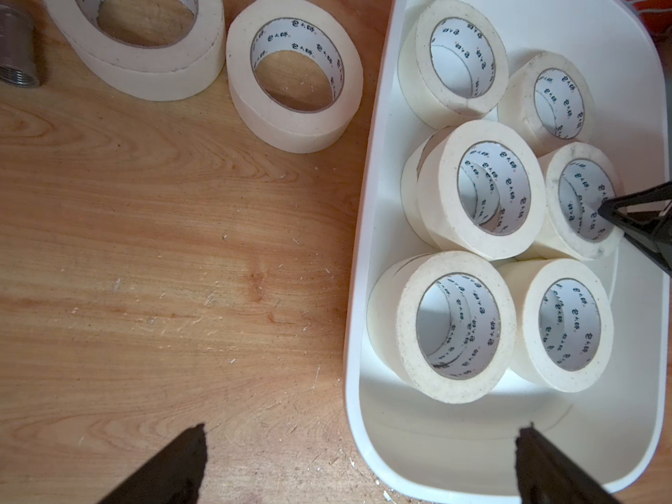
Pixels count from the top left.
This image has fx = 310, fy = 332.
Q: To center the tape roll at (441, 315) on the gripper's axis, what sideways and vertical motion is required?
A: Right by 91 millimetres, then down by 101 millimetres
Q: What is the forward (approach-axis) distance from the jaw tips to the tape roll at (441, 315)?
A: 208 millimetres
